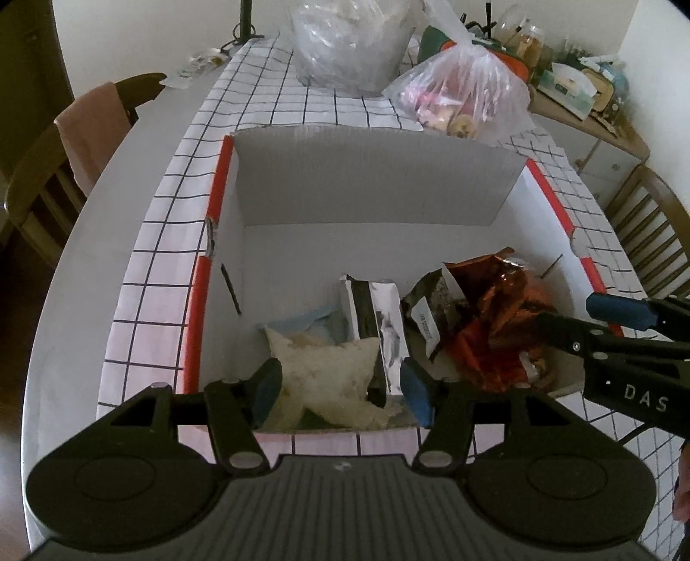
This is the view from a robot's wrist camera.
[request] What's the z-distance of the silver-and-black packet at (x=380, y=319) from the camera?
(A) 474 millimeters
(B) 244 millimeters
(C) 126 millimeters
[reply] (B) 244 millimeters
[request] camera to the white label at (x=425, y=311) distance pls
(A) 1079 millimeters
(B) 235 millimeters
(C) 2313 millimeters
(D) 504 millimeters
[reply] (B) 235 millimeters
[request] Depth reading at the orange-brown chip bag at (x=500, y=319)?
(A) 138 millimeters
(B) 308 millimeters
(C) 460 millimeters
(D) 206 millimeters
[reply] (D) 206 millimeters
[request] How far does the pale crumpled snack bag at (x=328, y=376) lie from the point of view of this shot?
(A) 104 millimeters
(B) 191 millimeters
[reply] (B) 191 millimeters
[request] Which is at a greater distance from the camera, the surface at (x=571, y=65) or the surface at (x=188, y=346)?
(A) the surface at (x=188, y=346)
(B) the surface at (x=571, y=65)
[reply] (B) the surface at (x=571, y=65)
